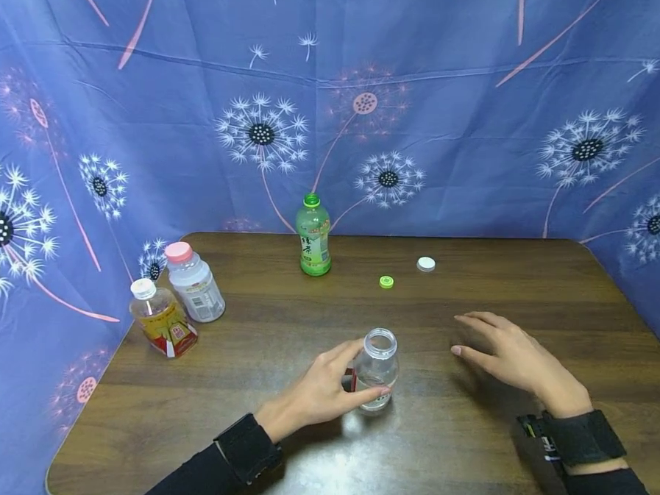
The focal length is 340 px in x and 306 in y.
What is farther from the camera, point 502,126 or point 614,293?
point 614,293

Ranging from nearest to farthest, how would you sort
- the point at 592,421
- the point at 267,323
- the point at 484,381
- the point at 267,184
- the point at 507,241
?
the point at 592,421 < the point at 484,381 < the point at 267,323 < the point at 267,184 < the point at 507,241

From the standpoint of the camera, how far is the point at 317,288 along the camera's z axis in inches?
28.14

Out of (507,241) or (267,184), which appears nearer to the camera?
(267,184)

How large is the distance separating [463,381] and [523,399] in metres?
0.094

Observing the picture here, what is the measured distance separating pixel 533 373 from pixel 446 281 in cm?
32.1

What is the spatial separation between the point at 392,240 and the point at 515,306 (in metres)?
0.309

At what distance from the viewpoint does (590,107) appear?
1.933 feet

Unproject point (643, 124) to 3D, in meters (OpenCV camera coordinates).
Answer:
(0.554, -0.241, 0.606)

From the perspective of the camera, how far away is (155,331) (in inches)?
20.87

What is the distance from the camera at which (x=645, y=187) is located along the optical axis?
660mm

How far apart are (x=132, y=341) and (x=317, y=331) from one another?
0.337 metres

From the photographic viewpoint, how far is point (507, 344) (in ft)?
1.494

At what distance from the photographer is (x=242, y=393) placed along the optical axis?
547 mm

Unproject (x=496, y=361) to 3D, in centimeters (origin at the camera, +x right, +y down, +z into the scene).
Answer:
(22.3, 16.8, 45.4)

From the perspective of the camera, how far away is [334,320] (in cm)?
64.7

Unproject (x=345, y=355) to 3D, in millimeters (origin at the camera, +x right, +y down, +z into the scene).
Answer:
(20, 157, 446)

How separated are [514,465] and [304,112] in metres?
0.688

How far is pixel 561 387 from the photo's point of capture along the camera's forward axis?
0.407 metres

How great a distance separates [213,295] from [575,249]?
81.9 cm

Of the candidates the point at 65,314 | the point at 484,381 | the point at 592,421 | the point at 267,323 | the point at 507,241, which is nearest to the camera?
the point at 592,421

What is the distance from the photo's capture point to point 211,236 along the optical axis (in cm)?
85.9

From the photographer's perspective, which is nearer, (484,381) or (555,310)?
(484,381)
